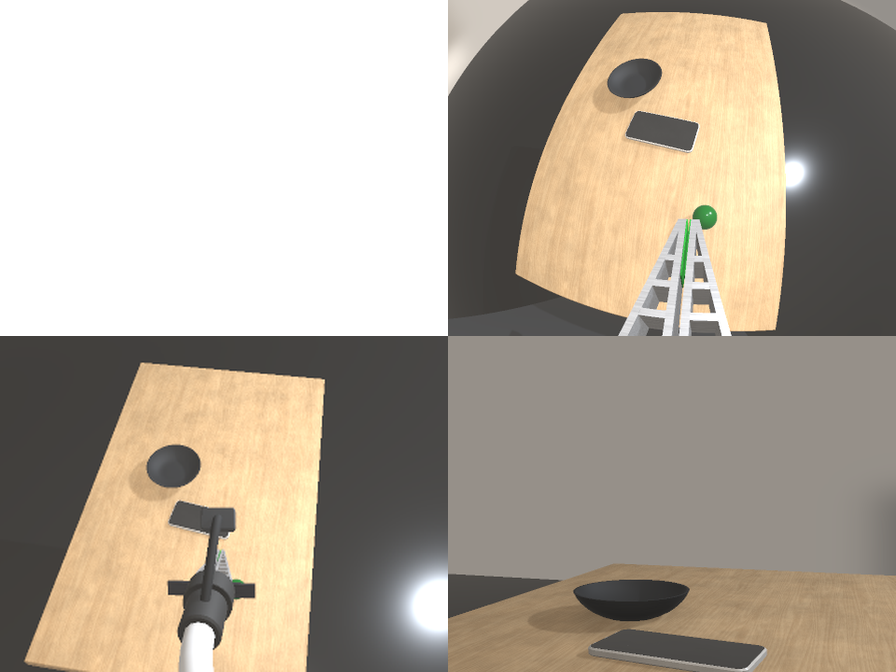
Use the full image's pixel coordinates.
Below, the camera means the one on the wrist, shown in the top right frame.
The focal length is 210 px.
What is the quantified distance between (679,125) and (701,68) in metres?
0.208

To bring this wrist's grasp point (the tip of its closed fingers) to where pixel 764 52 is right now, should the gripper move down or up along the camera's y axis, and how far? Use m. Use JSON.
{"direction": "up", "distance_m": 0.414}

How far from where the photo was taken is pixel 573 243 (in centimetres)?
40.3

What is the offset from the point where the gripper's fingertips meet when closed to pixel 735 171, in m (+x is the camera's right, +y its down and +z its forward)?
(0.122, -0.028, 0.307)

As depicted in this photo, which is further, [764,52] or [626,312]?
[764,52]

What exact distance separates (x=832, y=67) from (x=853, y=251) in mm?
1792

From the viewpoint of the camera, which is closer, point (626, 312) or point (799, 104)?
point (626, 312)

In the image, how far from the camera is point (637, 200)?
426 millimetres

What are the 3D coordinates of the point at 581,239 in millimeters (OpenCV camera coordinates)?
(-195, 148, 405)

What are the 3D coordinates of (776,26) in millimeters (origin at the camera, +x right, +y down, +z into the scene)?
(1132, -1640, 1842)

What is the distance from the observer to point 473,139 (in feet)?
5.365

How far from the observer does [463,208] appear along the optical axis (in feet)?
4.426

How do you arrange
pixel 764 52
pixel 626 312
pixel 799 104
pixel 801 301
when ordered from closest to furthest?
pixel 626 312, pixel 764 52, pixel 801 301, pixel 799 104

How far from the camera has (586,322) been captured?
445mm

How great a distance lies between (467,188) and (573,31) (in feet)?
6.971

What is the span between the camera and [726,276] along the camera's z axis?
35.5 centimetres

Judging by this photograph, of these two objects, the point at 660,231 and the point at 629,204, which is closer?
the point at 660,231

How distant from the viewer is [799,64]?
158.3 centimetres

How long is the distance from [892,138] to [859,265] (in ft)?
4.373

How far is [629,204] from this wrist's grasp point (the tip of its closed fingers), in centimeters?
31.9

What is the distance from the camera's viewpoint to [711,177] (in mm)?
429

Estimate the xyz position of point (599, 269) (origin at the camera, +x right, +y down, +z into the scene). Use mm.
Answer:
(-151, 201, 380)

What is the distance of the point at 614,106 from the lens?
1.708ft

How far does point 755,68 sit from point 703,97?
0.200 meters

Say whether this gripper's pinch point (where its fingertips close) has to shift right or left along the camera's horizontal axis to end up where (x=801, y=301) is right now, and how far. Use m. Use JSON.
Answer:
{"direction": "right", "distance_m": 0.728}

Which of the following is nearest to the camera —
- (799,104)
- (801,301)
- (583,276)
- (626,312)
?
(626,312)

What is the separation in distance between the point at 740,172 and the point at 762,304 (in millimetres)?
279
